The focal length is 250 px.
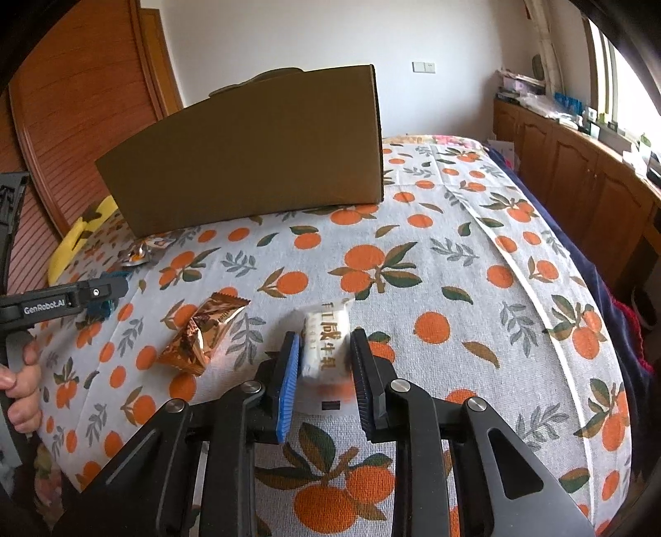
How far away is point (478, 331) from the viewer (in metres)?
0.118

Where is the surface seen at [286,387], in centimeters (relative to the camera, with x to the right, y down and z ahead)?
(-1.3, 3.8, 7.9)

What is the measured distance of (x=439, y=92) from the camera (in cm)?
139.3

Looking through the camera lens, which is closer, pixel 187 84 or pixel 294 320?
pixel 294 320

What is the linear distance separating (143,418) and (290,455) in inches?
3.71

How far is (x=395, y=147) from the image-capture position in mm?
320

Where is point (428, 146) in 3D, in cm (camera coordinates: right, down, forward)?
(15.3, -18.6, 31.6)

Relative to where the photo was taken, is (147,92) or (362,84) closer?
(362,84)

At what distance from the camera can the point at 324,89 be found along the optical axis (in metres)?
0.146

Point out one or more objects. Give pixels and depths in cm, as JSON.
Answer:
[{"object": "crumpled copper foil packet", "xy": [203, 335], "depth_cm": 13.0}, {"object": "white rectangular snack packet", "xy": [324, 343], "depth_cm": 10.9}]

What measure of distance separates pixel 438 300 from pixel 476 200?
13.4cm

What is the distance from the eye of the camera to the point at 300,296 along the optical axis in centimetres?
15.6

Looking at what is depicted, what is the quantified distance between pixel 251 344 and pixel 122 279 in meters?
0.146

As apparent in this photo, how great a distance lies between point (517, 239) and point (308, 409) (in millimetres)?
194

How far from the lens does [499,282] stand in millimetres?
136

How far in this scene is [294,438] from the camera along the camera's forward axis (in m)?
0.097

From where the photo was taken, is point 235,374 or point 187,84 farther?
point 187,84

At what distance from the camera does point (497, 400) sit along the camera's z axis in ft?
0.293
